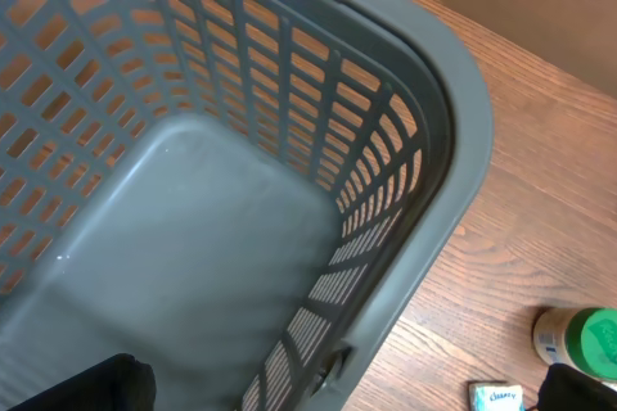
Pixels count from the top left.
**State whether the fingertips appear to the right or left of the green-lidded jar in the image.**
left

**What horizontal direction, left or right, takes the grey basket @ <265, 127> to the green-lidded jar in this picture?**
right

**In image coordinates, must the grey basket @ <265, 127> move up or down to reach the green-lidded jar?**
down

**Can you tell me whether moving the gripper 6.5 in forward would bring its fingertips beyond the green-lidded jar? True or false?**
False

